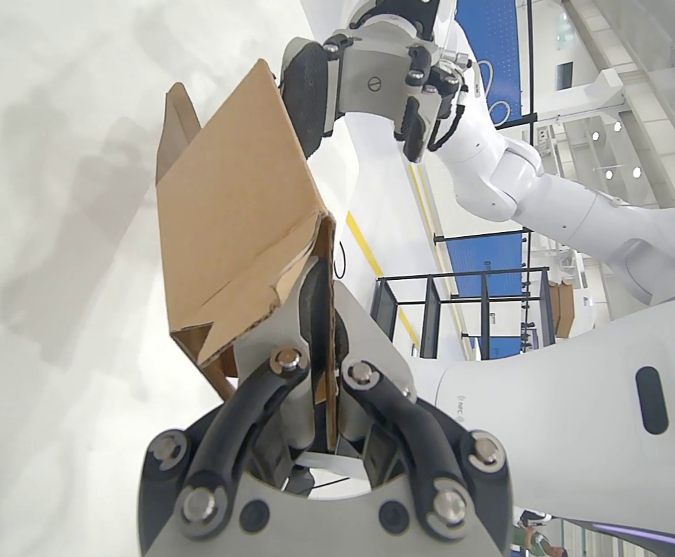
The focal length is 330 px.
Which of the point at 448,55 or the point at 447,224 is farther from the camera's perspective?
the point at 447,224

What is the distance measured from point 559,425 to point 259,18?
627 millimetres

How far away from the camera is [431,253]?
13.689 feet

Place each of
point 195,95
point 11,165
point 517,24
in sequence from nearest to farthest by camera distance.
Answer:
point 11,165
point 195,95
point 517,24

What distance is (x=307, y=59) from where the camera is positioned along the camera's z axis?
6.92 inches

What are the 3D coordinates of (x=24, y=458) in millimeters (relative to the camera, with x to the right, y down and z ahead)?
(-183, 105, 170)

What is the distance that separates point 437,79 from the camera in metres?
0.185

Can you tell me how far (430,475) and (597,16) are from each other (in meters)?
7.056

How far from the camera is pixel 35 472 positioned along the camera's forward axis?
0.573 feet

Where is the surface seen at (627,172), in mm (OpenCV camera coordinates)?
(3997, -1465, 4401)

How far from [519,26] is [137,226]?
128.21 inches

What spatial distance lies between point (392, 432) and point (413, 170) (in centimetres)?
372.0

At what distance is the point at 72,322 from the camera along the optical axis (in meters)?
0.204

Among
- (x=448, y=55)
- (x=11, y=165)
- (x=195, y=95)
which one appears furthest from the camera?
(x=195, y=95)

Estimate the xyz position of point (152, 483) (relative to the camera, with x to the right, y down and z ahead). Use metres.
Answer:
(-0.038, 0.042, 0.063)

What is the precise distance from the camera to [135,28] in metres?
0.254

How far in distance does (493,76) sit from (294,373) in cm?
332.1

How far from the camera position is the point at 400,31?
210mm

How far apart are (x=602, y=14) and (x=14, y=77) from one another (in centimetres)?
703.1

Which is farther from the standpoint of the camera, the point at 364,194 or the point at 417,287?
the point at 417,287

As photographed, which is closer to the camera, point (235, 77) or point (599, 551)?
point (235, 77)

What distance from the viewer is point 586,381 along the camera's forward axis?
382mm

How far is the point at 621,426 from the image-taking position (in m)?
0.329
